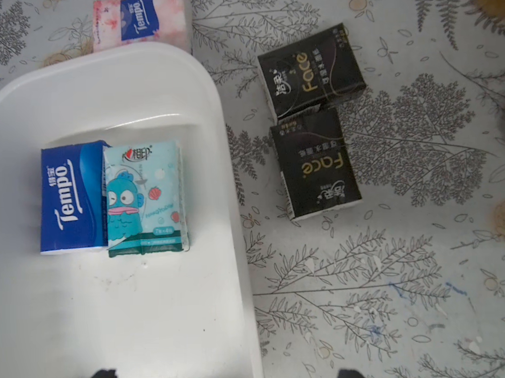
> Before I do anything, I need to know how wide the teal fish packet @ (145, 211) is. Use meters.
0.052
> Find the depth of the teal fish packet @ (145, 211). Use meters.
0.201
